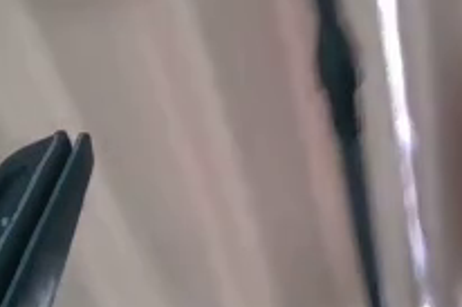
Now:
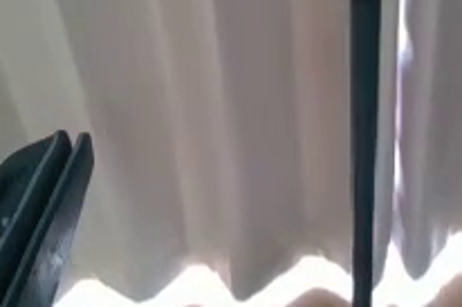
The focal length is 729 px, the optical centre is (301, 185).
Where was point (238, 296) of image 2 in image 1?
out of view
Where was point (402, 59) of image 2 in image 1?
[407, 144]
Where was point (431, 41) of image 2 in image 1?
[433, 126]
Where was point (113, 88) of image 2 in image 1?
[144, 203]
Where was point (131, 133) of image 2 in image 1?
[164, 240]
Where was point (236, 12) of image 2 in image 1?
[247, 126]
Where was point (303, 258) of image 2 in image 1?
out of view
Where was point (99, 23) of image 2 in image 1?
[125, 150]
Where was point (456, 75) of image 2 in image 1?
out of view
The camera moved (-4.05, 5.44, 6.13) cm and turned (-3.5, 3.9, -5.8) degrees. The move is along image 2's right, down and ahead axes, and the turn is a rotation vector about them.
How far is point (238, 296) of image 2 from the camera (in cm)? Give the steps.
In image 1: out of view, so can't triangulate
Estimated depth ≈ 109.4 cm
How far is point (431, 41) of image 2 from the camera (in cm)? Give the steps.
In image 1: (433, 126)
Lens distortion: small
Without the rotation = (433, 126) rotated by (3.5, -3.9, 5.8) degrees = (391, 93)
Parallax in y = 93 - 41 = 52 px
Pixels from centre = 93 - 185 = -92 px
Depth = (focal length * move down - pixels from centre * move ahead) / parallax = (729 * 5.44 - (-92) * 6.13) / 52 = (3965.76 - (-563.96)) / 52 = 4529.72 / 52 = 87.1 cm
